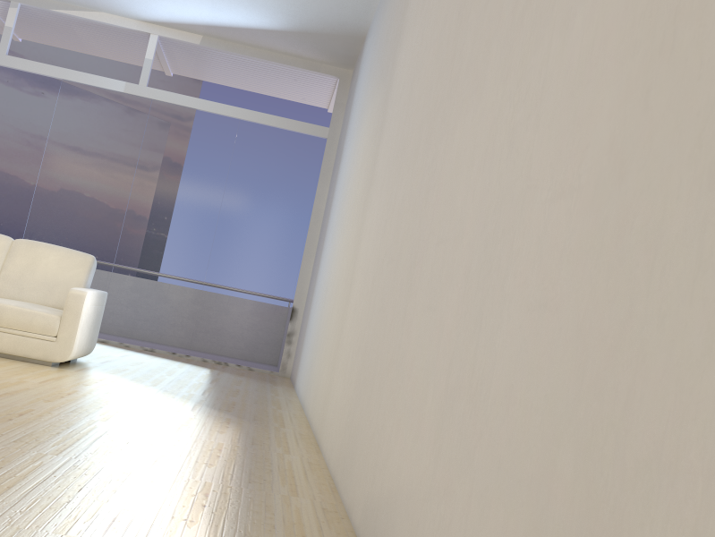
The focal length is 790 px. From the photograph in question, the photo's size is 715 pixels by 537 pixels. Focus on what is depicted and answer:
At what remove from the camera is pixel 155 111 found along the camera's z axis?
887cm

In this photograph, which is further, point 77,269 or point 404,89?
point 77,269

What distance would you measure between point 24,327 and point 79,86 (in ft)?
13.6

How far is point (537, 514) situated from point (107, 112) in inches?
334

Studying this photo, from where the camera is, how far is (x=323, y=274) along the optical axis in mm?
6892

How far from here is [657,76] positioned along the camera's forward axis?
1.05m

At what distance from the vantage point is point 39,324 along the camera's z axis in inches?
218

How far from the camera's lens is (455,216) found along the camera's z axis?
2.12 m

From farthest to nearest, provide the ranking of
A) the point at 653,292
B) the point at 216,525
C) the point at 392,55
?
the point at 392,55
the point at 216,525
the point at 653,292

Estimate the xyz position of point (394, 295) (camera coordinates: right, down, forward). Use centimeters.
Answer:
(13, 10, 286)

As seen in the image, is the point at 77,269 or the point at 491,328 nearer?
the point at 491,328

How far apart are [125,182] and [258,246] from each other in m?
1.62

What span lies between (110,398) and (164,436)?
1006mm

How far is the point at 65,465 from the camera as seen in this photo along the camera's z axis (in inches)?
110

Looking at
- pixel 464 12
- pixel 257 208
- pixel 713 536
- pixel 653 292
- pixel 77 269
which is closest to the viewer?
pixel 713 536

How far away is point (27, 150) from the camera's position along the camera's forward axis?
1390 centimetres

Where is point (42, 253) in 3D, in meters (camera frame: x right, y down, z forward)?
(-2.45, -0.12, 6.21)

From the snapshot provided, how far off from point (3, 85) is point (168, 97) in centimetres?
619

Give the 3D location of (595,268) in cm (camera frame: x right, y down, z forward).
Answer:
(34, 0, 113)

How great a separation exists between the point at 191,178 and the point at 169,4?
6.16ft

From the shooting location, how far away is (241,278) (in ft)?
29.1

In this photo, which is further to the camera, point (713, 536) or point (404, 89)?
point (404, 89)

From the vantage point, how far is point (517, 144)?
1659mm
